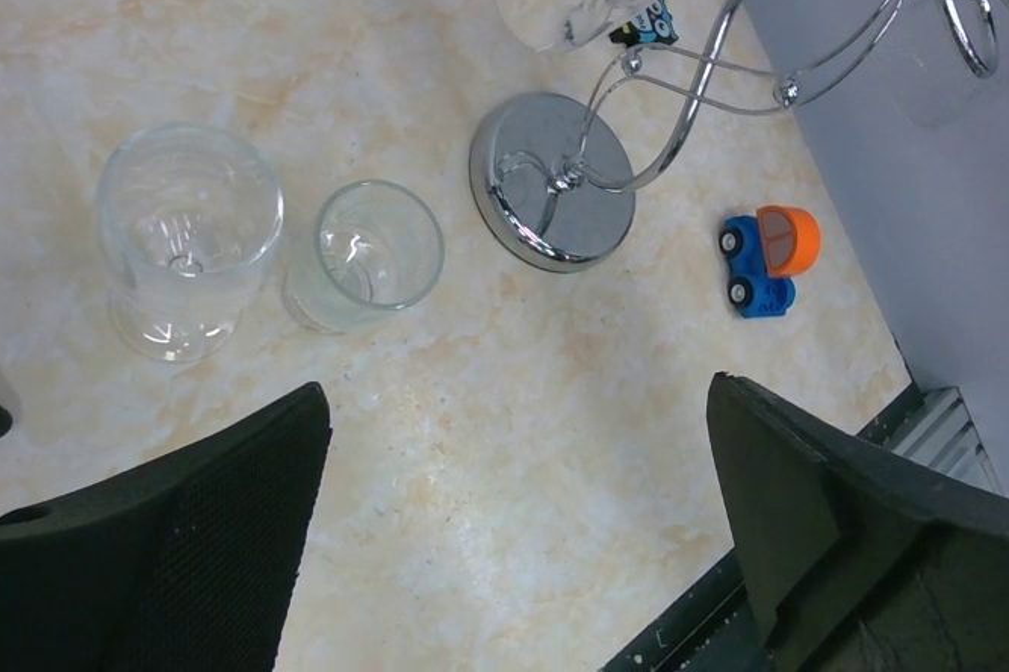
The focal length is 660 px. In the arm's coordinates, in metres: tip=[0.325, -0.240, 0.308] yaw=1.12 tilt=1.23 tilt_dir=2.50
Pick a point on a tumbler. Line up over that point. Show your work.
Tumbler: at (380, 248)
Where the gripper would land: (297, 468)
Offset right in the picture ≈ 0.013 m
Offset up in the picture ≈ 0.107 m
Picture right, in the arm's axes = (cos(yaw), sin(yaw)) = (cos(1.12), sin(1.12)) = (0.436, 0.900)
Picture up, in the arm's axes = (-sin(yaw), cos(yaw)) = (-0.900, 0.436)
Move = offset right × picture right + offset up × picture up = 0.013 × (0.436, 0.900) + 0.107 × (-0.900, 0.436) = (-0.091, 0.058) m
New position = tip + move = (0.325, -0.240) + (-0.091, 0.058) = (0.234, -0.182) m
Length of the move = √((-0.091)² + 0.058²) = 0.108 m
Lined up to begin with (within 0.02 m)? 0.108 ≥ 0.02, so no
